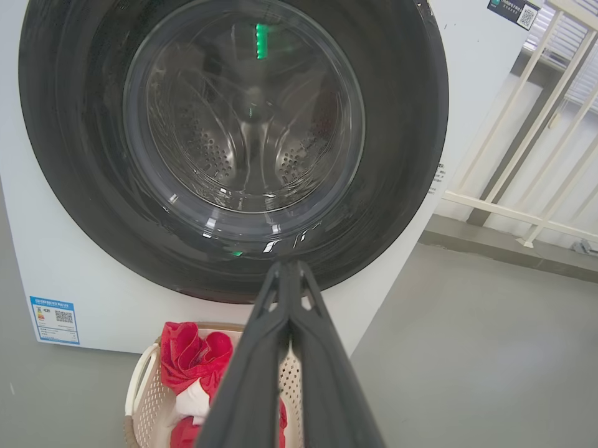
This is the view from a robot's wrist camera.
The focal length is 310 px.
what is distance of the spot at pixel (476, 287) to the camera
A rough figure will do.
I'd say 126 centimeters.
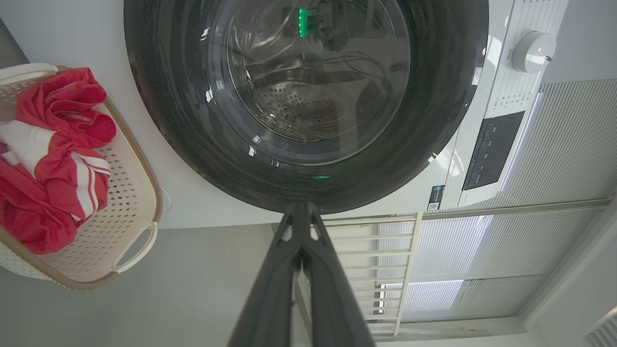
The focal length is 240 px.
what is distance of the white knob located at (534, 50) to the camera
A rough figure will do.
I'd say 31 centimeters.
